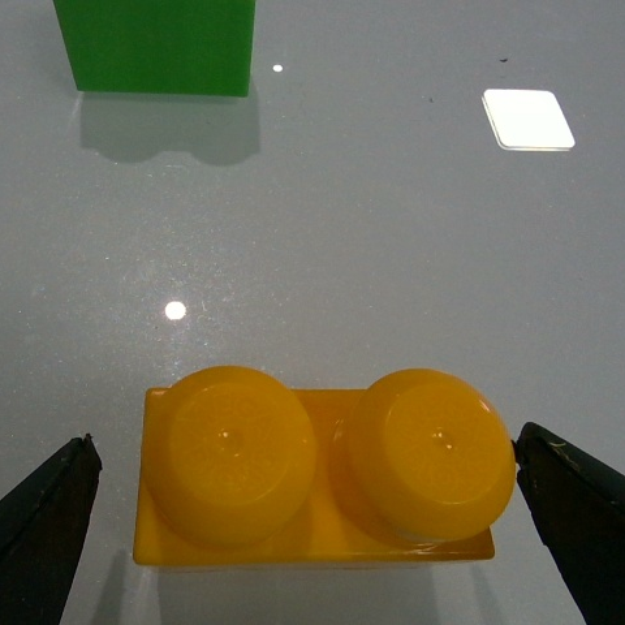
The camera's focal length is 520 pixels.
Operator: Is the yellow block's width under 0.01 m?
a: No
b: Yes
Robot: a: No
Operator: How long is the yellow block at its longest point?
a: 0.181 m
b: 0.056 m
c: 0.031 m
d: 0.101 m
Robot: b: 0.056 m
